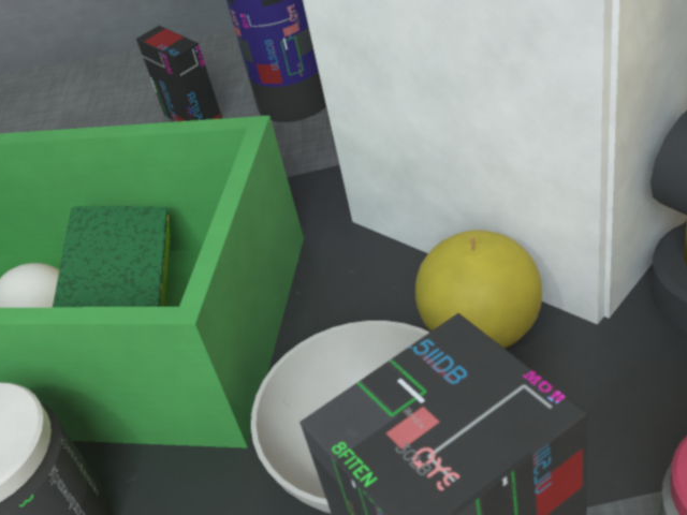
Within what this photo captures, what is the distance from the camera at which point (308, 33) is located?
2.624 ft

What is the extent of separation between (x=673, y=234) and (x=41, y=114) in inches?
25.69

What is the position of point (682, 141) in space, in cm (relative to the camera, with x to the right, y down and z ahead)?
(19.5, -6.7, 52.7)

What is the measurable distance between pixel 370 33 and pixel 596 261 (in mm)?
201

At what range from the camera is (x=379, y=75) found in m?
0.591

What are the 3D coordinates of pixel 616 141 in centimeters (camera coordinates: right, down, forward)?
(15.3, -6.5, 51.1)

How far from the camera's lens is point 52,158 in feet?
2.240

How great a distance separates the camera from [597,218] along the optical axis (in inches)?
21.39

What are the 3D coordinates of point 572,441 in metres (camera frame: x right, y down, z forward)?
(0.079, 0.064, 0.315)

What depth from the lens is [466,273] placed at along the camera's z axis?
0.559 meters

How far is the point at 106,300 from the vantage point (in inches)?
23.99

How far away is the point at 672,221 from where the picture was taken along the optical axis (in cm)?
63.8

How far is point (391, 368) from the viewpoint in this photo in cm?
34.0

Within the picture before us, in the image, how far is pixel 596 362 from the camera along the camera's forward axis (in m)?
0.583
